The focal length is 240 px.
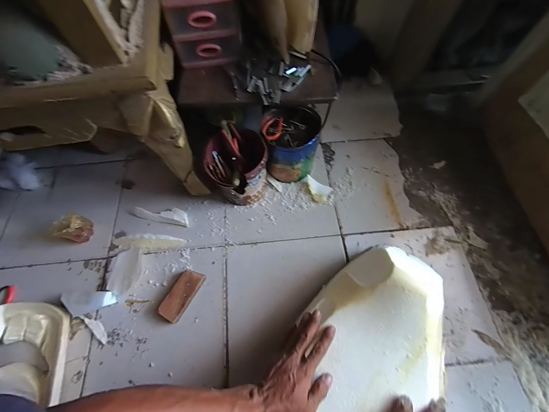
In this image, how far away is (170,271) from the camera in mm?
571

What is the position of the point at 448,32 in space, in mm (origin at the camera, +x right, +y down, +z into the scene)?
(498, -497, 681)

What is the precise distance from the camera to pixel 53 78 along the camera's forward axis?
30.7cm

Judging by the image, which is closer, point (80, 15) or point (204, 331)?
point (80, 15)

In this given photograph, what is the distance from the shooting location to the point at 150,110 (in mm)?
372

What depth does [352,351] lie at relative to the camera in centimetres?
40.8

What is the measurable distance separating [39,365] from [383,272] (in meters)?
0.732

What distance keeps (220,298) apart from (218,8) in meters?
0.614

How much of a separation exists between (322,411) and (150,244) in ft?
1.649

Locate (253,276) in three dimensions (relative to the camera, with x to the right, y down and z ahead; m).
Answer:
(-0.052, 0.169, 0.568)

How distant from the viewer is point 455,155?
27.40 inches

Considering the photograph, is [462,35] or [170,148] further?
[462,35]

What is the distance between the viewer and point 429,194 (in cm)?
65.5

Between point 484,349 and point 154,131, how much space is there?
30.83 inches

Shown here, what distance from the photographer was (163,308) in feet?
1.685

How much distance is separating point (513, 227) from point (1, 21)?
3.397ft

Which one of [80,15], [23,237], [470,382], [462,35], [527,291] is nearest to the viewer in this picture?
[80,15]

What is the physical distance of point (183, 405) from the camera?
296 mm

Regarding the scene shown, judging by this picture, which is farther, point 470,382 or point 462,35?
point 462,35

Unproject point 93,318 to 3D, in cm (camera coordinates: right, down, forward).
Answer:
(-40.4, 25.2, 52.3)

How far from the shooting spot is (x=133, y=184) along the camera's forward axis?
668 mm

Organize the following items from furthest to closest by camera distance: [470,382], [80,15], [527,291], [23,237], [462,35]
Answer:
[462,35]
[23,237]
[527,291]
[470,382]
[80,15]

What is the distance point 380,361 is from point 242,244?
14.46 inches
